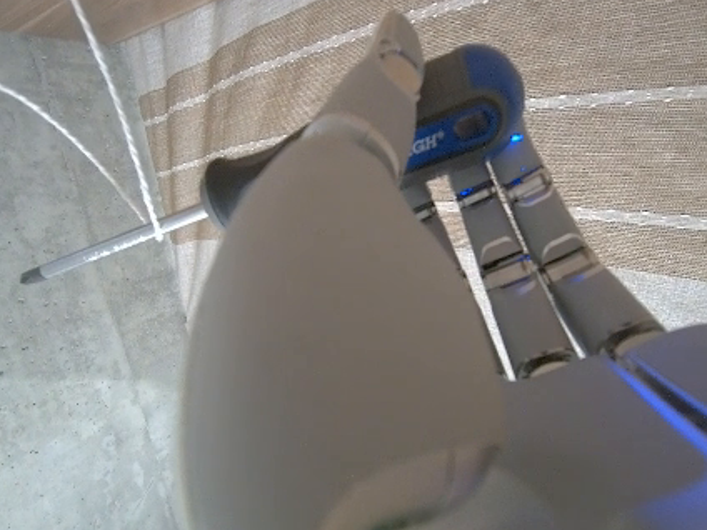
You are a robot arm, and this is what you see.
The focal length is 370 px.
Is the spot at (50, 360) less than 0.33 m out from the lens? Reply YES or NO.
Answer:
NO
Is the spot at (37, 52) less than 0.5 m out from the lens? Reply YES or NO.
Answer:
NO
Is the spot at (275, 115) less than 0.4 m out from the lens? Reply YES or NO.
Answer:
NO
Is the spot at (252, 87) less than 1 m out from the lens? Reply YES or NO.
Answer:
YES
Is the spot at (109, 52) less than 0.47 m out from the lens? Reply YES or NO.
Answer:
NO
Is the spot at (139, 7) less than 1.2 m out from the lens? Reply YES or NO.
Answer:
YES
